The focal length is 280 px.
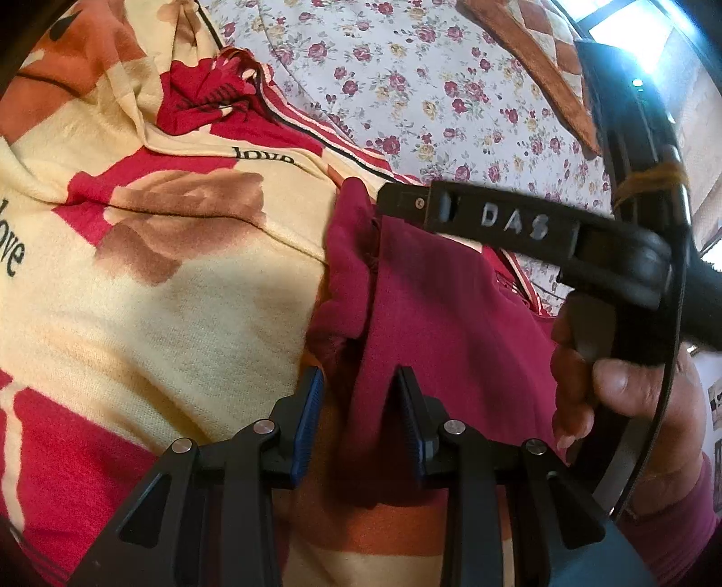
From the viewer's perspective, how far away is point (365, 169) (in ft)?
0.99

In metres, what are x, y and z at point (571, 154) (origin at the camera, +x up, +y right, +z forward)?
(0.276, 0.390, 0.350)

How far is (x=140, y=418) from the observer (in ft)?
0.21

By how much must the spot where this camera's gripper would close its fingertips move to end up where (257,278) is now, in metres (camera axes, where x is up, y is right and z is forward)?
(0.047, -0.052, 0.001)

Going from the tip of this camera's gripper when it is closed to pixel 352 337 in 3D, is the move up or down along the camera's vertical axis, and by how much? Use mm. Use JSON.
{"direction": "up", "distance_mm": 19}

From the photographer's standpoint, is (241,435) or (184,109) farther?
(184,109)

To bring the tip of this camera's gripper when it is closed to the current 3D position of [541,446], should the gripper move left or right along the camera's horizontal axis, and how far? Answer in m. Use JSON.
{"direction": "right", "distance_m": 0.054}

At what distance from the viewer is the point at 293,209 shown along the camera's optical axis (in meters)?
0.18

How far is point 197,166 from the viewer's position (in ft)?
0.52

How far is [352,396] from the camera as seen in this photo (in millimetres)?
112

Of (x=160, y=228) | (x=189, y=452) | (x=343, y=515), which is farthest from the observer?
(x=160, y=228)

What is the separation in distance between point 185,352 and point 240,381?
0.082 ft

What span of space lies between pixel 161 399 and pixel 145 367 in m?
0.01

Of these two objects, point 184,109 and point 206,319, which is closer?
point 206,319

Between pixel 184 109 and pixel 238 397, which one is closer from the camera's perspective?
pixel 238 397

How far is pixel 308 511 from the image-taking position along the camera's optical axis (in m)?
0.08

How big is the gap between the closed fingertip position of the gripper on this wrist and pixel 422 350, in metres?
0.03

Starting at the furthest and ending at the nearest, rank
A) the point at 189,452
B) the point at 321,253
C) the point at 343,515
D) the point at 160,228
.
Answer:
1. the point at 321,253
2. the point at 160,228
3. the point at 343,515
4. the point at 189,452

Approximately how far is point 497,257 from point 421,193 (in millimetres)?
341

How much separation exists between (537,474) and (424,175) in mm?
361

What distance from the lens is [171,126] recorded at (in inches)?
6.37

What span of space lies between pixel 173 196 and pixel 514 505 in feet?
0.67

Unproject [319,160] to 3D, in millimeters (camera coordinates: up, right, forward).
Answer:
(141, -42, 248)

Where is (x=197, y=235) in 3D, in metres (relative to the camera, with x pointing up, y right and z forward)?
(0.034, -0.085, 0.122)

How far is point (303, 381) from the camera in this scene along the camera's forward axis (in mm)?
103

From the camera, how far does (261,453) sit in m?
0.07

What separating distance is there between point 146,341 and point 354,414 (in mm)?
88
